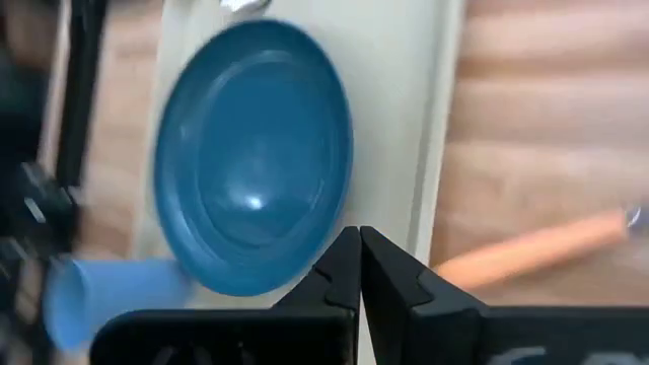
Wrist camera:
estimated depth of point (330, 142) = 28.0 cm.
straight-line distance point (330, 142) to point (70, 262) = 26.3 cm.
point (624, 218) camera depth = 18.3 cm.
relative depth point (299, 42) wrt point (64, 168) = -26.6 cm.
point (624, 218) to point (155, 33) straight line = 53.8 cm.
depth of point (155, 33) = 45.2 cm.
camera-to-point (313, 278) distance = 6.9 cm.
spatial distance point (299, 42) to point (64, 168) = 50.7 cm.
